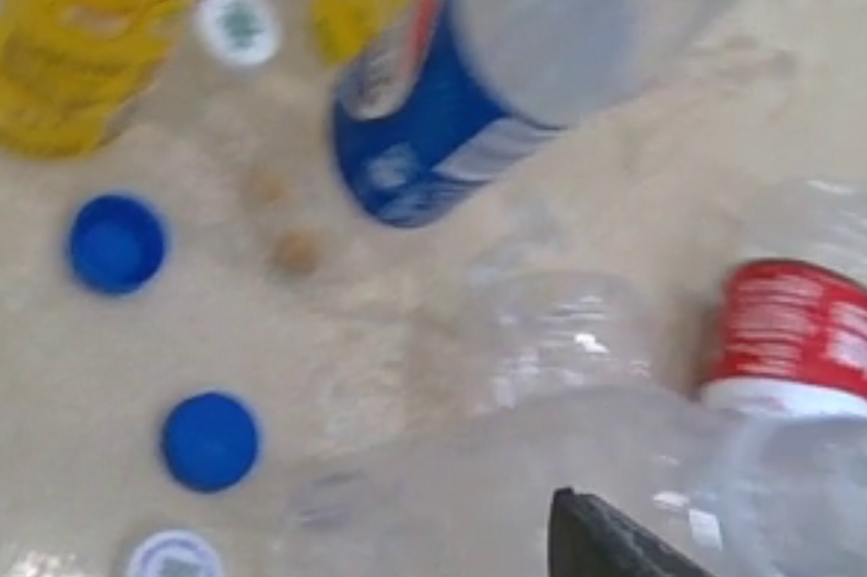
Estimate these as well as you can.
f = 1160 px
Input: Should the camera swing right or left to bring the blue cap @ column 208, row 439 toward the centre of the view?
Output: left
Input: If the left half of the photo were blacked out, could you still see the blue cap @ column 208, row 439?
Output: no
